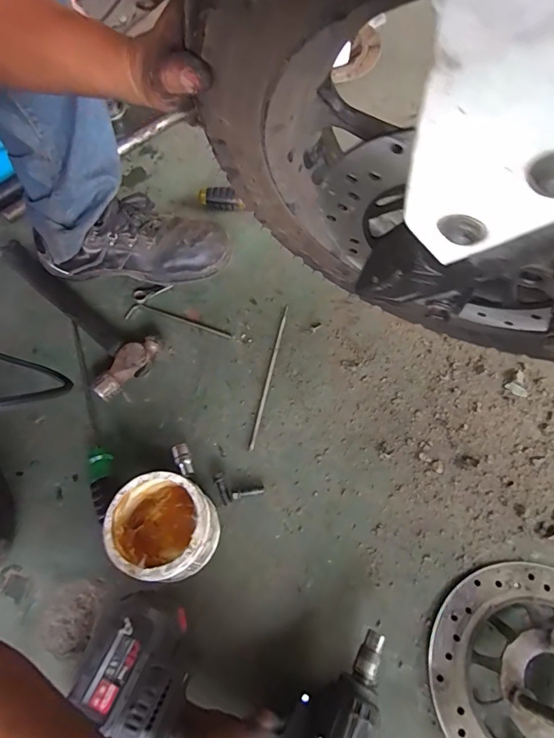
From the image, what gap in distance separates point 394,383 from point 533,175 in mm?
444

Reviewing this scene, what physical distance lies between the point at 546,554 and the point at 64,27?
651 mm

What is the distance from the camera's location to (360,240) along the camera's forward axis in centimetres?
34.4

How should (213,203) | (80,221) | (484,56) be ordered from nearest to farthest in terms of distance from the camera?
(484,56) → (80,221) → (213,203)

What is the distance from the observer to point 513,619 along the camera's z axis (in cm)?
43.6

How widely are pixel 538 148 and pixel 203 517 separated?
392mm

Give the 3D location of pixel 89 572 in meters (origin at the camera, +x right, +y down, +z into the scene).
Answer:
(-0.213, 0.231, 0.475)

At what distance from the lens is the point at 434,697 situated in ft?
1.349

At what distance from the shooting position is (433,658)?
16.79 inches

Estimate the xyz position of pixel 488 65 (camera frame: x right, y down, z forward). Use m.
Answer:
(0.057, -0.082, 0.118)

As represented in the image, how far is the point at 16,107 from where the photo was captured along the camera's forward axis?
1.499 ft

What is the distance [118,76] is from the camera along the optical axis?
0.324m

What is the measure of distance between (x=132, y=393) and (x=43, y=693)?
34.6 cm

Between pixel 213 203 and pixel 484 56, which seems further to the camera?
pixel 213 203

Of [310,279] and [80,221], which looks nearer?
[80,221]

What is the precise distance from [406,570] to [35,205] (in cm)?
62.3

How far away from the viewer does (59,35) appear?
0.309 metres

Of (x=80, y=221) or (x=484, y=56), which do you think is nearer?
(x=484, y=56)

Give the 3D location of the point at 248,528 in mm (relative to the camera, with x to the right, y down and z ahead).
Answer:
(-33, 185, 491)

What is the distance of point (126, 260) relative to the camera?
606mm

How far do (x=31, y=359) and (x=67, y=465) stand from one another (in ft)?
0.589

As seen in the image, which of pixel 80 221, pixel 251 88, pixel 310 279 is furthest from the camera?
pixel 310 279

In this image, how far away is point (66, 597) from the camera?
0.464 meters
